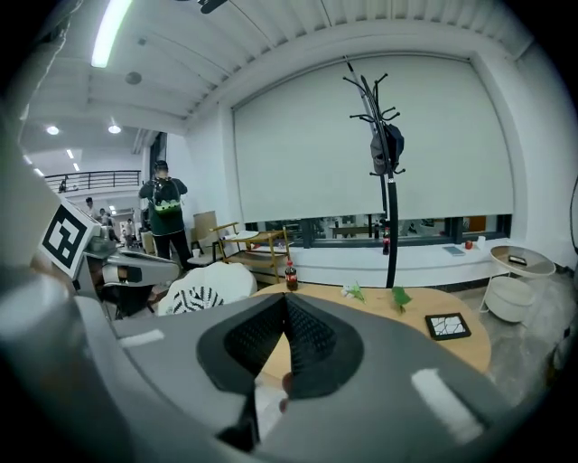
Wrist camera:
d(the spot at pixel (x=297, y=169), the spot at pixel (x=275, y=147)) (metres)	0.40
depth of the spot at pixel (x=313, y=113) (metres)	1.23
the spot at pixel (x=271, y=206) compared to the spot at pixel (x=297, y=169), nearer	spot at pixel (x=297, y=169)
